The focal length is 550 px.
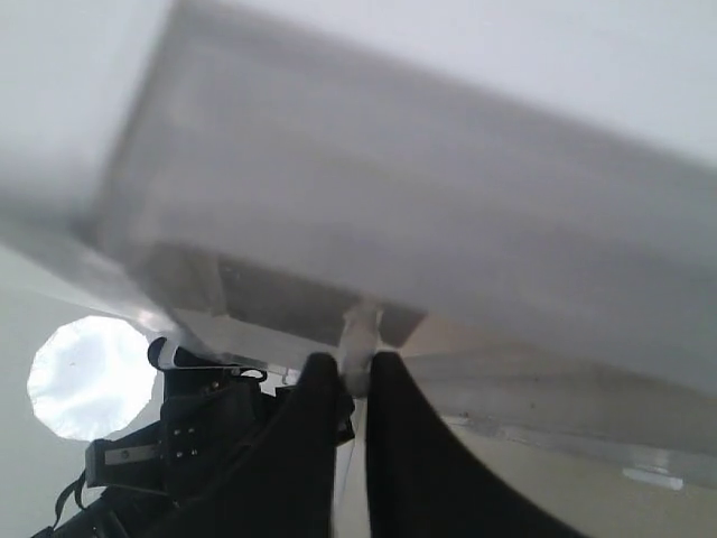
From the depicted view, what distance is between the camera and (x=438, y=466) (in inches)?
2.97

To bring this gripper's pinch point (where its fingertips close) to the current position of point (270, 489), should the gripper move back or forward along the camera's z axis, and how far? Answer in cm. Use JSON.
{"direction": "back", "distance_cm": 5.1}

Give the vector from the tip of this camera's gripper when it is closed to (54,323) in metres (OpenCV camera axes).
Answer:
(-0.474, 0.091, 0.756)

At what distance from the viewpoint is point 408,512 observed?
64 mm

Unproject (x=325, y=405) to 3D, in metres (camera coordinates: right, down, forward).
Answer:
(-0.005, 0.027, 0.093)

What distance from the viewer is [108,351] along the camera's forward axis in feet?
2.869

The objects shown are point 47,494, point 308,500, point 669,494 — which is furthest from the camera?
point 47,494

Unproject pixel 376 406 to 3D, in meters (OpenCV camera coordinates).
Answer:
(0.003, 0.027, 0.094)

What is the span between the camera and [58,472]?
31.95 inches

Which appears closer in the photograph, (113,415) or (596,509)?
(596,509)

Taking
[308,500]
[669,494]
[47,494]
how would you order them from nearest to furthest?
[308,500]
[669,494]
[47,494]

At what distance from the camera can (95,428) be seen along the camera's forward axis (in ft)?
2.745

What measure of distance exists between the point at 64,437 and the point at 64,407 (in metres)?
0.044

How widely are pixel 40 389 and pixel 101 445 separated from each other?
653 mm

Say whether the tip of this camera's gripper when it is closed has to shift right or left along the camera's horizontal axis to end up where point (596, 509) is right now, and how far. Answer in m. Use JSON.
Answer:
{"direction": "right", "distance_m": 0.133}

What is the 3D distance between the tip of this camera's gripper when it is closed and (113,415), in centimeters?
84.6

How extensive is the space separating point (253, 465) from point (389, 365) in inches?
1.54

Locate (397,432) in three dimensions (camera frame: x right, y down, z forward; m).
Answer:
(0.006, 0.029, 0.084)

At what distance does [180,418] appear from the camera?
12.32 inches

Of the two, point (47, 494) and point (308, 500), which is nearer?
point (308, 500)

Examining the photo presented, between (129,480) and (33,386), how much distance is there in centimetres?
65.7

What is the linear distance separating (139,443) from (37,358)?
2.180ft

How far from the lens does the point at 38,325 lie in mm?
872

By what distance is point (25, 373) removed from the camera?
33.32 inches

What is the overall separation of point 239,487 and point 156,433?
0.914 feet

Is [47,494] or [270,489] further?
[47,494]

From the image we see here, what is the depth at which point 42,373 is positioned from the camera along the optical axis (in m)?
0.849
